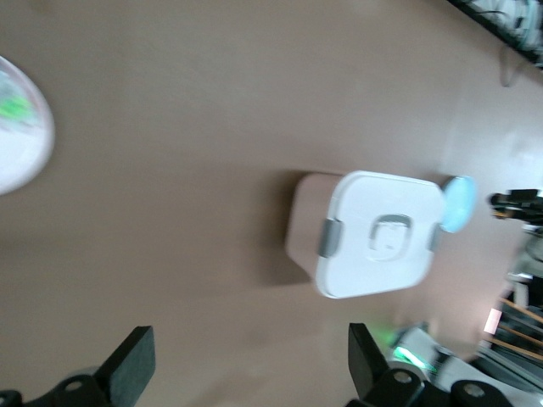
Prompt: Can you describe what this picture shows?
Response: A blurry wrist-camera view shows dark gripper fingers at the bottom edge, a white-lidded container with grey clips on a plain brownish surface, a round white object at the left, and assorted equipment at the right.

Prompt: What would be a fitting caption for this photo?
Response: A robot's gripper reaches over a plain surface toward a container with a white lid.

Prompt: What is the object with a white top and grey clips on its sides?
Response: It is a container with a clip-on lid.

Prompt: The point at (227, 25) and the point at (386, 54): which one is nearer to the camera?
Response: point at (227, 25)

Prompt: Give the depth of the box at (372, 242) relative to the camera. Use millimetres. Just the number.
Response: 612

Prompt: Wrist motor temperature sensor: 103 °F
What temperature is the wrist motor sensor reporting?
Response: 103 °F

